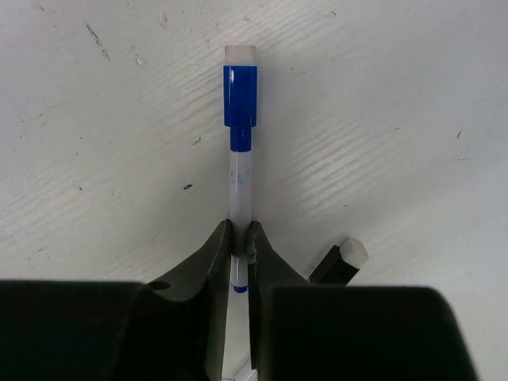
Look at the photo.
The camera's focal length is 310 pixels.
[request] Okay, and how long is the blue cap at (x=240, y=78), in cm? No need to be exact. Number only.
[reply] 3
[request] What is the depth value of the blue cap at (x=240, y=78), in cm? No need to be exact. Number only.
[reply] 12
